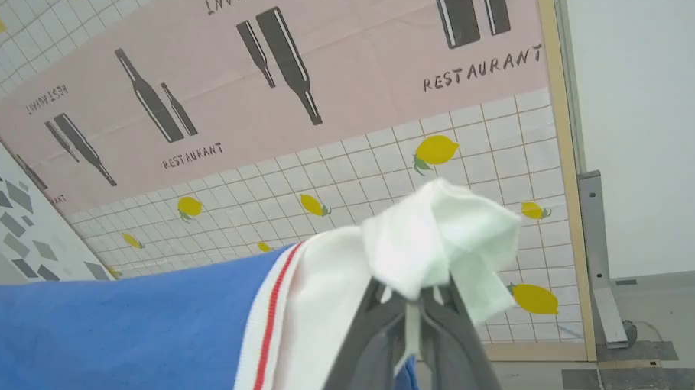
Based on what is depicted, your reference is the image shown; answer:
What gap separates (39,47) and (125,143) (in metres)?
0.23

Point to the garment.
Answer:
(108, 359)

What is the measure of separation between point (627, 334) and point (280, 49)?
86.5 cm

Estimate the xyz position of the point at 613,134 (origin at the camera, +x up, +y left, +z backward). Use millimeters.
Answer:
(119, -512, -673)

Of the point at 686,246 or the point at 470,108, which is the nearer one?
the point at 470,108

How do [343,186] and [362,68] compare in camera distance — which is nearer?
[362,68]

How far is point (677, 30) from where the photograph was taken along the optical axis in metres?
0.56

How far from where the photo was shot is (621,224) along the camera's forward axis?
74.7cm

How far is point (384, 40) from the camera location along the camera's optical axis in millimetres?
577

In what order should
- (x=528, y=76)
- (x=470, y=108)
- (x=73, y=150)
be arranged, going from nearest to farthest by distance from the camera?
(x=528, y=76)
(x=470, y=108)
(x=73, y=150)

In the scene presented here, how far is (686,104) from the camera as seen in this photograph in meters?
0.60

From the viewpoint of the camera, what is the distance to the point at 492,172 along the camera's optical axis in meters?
0.61

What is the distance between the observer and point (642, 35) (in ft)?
1.91

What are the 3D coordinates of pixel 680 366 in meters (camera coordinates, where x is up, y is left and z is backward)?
(-0.337, -0.650, -0.630)

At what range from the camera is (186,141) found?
0.82 m

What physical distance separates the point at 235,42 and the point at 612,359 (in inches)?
37.57

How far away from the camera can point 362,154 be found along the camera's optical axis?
689mm

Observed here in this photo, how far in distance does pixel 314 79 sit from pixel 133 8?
0.34m
